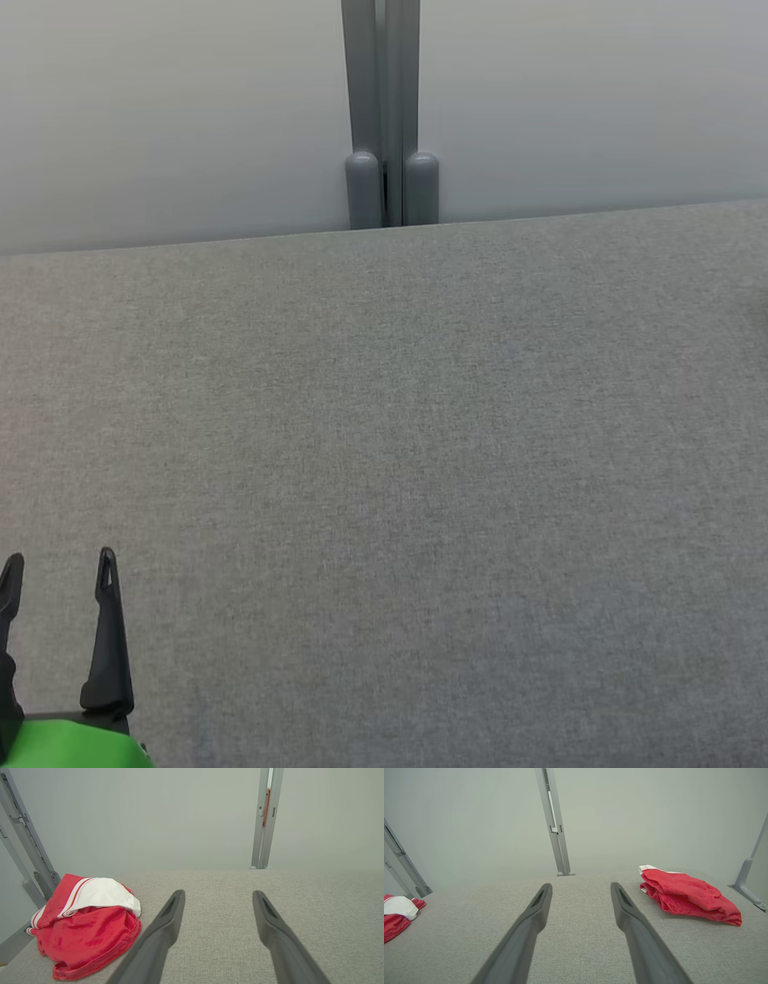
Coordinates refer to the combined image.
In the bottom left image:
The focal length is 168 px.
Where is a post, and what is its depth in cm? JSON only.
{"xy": [267, 819], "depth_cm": 69.4}
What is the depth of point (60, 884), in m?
0.309
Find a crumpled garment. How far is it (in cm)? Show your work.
Location: (85, 933)
Edges: (53, 968), (119, 883)
Size in pixels = √((119 - 53)² + (968 - 883)²) = 108 px
Physical size ≈ 16.1 cm
Distance = focal length × physical size / size in pixels = 168 × 16.1 / 108 = 25.0 cm
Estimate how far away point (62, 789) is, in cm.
63.9
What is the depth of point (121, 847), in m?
0.764
